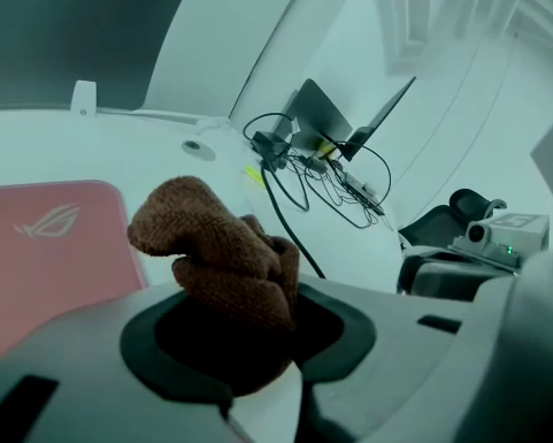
The depth of the point at <348, 219> exceeds that of the point at <308, 233> by 168 millimetres.
From the camera's viewpoint, the closer of the point at <160, 230> and the point at <131, 167> is the point at <160, 230>.
The point at <118, 113> sits 184 millimetres from the camera.
Measured from the camera, the point at <312, 206> is 383 millimetres away.
